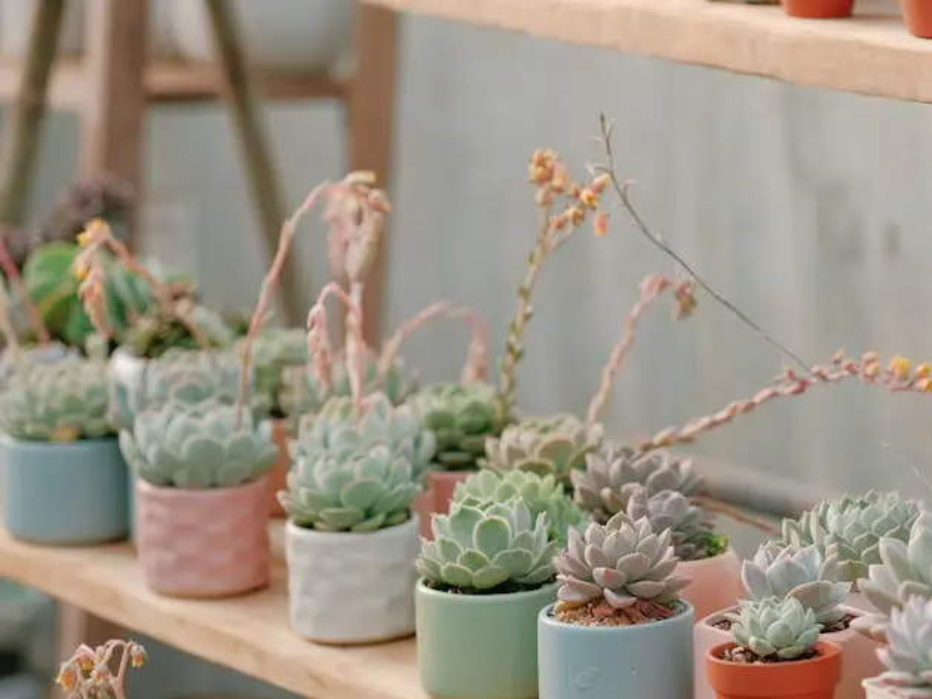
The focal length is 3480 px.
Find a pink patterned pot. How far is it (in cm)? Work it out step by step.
Location: (204, 540)
Edges: (140, 532), (270, 548)
Apparent span = √((270 - 140)² + (548 - 532)²) = 131 px
Actual span ≈ 7.8 cm
Depth = focal length · actual span / apparent span = 3480 · 7.8 / 131 = 207.2 cm
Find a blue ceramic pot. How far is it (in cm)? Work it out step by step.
Location: (616, 677)
Edges: (537, 678), (692, 675)
Apparent span = √((692 - 537)² + (678 - 675)²) = 155 px
Actual span ≈ 7.8 cm
Depth = focal length · actual span / apparent span = 3480 · 7.8 / 155 = 175.1 cm
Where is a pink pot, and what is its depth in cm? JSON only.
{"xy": [843, 698], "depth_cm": 174.0}
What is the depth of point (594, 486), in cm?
189.2
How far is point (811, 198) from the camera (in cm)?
273.3
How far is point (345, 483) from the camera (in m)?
1.940
